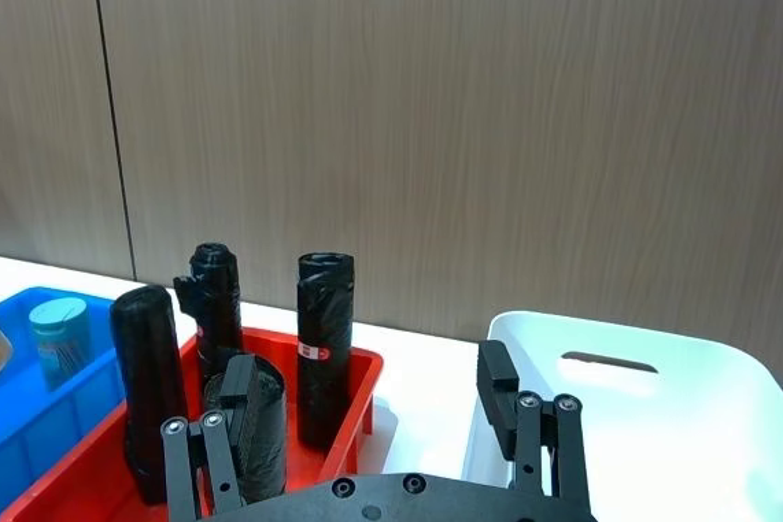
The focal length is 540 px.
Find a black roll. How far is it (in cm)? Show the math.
Pixel: (143, 328)
Endpoints: (127, 397), (182, 391)
Span in the image = sqrt((182 - 127)^2 + (397 - 391)^2) = 55 px
Actual span ≈ 3.7 cm
Depth = focal length * actual span / span in the image = 540 * 3.7 / 55 = 36.3 cm
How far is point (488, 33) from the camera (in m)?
0.517
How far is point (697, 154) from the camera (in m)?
0.492
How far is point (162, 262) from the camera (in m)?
0.726
